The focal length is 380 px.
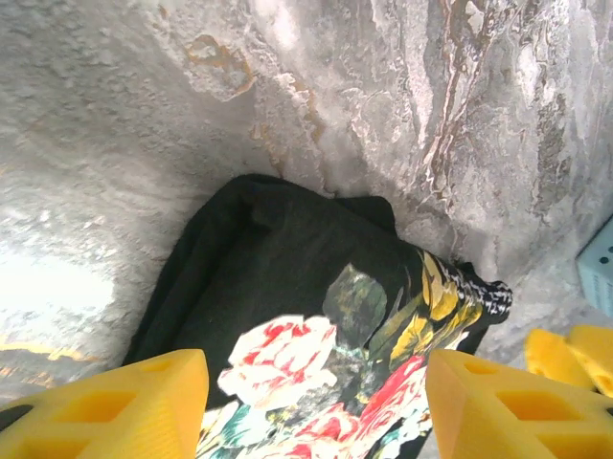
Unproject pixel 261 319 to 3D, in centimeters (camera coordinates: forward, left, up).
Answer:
(13.4, 1.8, -3.2)

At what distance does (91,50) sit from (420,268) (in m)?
0.143

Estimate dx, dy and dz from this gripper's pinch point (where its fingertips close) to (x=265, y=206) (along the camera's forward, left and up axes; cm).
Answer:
(2.5, 1.5, 4.3)

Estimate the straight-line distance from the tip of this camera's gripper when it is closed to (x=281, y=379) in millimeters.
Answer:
72

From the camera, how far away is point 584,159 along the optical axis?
0.296m

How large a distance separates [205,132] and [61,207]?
0.153 feet

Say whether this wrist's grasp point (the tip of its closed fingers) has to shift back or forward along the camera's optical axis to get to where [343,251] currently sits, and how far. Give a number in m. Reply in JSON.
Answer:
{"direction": "forward", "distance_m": 0.042}

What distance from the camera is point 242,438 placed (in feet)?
0.544

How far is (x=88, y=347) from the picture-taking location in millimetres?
134

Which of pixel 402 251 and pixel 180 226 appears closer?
pixel 180 226

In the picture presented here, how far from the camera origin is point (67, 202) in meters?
0.106

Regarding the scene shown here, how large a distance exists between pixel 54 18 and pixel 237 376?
124mm

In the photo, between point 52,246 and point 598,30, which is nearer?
point 52,246

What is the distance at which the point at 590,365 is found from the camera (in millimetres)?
218

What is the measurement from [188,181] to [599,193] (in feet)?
1.286

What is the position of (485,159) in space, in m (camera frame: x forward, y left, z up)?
(0.215, -0.100, 0.041)

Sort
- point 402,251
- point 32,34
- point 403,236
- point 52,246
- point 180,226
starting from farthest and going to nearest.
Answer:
point 403,236 > point 402,251 > point 180,226 > point 52,246 > point 32,34

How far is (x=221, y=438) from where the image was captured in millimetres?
158

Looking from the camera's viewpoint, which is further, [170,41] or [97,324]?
[97,324]

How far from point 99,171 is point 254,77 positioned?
0.178 feet

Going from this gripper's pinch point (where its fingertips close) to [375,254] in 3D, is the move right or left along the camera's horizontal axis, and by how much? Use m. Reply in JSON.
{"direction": "right", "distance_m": 0.024}

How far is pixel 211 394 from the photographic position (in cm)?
14.1

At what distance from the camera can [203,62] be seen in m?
0.108

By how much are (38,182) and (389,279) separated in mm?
124

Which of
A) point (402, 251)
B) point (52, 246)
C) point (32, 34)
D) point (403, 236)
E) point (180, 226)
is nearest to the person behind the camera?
point (32, 34)

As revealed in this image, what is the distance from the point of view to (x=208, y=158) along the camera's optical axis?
0.123 m

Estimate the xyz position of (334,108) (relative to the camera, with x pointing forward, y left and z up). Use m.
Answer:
(0.141, -0.009, 0.046)
